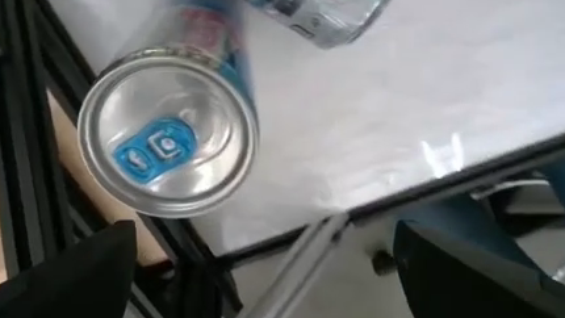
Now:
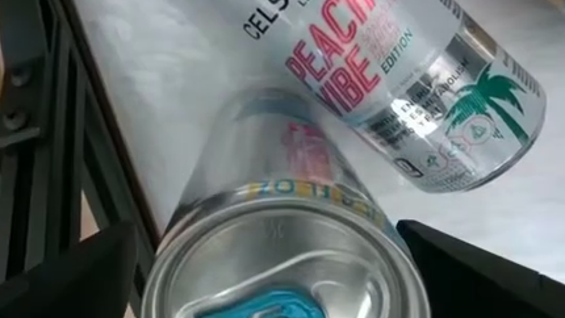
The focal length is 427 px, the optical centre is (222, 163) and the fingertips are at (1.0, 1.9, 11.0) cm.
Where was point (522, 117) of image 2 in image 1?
out of view
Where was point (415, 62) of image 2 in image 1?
out of view
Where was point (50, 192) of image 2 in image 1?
[23, 103]
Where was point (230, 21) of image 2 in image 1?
out of view
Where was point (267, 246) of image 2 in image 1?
[150, 92]
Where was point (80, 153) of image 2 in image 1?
[40, 64]
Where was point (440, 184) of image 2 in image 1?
[329, 40]
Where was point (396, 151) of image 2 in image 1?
[289, 19]
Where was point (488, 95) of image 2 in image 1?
out of view
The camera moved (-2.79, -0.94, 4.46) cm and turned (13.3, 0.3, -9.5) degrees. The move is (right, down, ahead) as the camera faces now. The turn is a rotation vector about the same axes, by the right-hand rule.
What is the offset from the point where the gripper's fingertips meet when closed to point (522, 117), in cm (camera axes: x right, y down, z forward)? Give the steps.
Match in image 1: out of view, so can't triangulate
Depth: about 13.9 cm
Right of the camera = (x - centre x) * depth / focal length = (522 - 222) * 13.9 / 427 = 9.8 cm
Down from the camera = (y - centre y) * depth / focal length = (117 - 163) * 13.9 / 427 = -1.5 cm
From the fingertips = (right, down, depth) - fingertips = (9.8, -1.5, 13.9) - (1.0, 1.9, 11.0) = (8.8, -3.4, 2.9) cm
If I closed now, would that point be between the fingertips? no
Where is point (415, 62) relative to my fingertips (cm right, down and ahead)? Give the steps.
Match in image 1: out of view, so can't triangulate
Depth: about 13.4 cm
Right of the camera = (x - centre x) * depth / focal length = (415 - 222) * 13.4 / 427 = 6.1 cm
Down from the camera = (y - centre y) * depth / focal length = (62 - 163) * 13.4 / 427 = -3.2 cm
From the fingertips = (right, down, depth) - fingertips = (6.1, -3.2, 13.4) - (1.0, 1.9, 11.0) = (5.1, -5.1, 2.4) cm
If I closed now, would that point be between the fingertips? no
